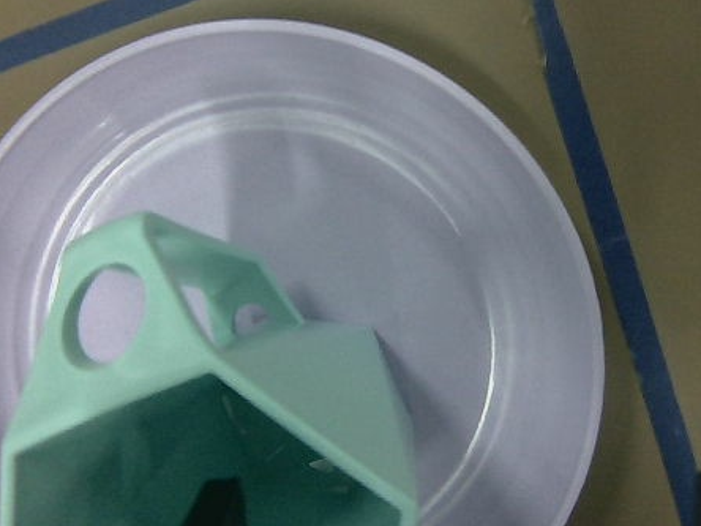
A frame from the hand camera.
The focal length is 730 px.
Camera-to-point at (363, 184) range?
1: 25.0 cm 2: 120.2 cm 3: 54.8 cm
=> 1
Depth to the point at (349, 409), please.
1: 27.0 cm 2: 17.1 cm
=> 2
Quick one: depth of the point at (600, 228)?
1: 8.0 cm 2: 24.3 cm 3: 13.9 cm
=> 2
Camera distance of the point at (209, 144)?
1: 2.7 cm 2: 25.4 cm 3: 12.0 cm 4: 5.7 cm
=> 2
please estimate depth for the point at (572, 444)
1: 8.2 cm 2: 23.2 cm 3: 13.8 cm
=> 2
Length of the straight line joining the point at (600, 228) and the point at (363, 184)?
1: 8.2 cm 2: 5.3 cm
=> 1
